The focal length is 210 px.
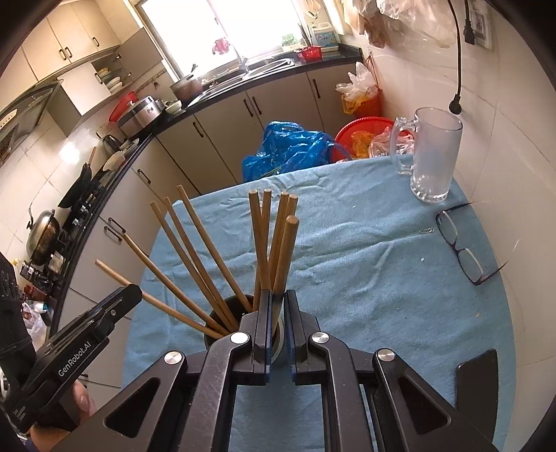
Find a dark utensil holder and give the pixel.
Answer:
(212, 339)

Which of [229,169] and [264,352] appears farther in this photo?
[229,169]

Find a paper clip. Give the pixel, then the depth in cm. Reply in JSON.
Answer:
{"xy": [426, 230], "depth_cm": 27.7}

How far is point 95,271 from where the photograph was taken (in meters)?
0.738

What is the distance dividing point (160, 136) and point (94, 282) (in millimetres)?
1053

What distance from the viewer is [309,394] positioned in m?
0.216

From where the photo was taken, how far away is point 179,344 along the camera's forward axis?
0.311 metres

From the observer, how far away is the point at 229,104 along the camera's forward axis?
1.076 meters

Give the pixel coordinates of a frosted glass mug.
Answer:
[434,156]

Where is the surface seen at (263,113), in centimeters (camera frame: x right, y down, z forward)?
(-6.5, -76.6, 113.3)

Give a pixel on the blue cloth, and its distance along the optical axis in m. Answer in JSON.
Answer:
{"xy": [365, 264], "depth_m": 0.288}

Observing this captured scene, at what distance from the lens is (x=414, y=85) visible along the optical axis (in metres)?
0.452

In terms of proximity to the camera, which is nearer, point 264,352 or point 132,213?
point 264,352

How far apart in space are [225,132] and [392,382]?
1449 mm

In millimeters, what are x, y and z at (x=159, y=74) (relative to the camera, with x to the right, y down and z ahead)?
(-967, -1397, 1188)

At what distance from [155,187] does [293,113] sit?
991 millimetres

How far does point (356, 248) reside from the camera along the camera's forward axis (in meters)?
0.307

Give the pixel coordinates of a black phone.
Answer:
[476, 382]

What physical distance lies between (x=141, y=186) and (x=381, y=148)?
127.6 cm

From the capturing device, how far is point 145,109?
105.5 cm

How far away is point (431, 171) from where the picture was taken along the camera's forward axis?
0.855 feet

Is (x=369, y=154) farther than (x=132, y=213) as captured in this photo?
No
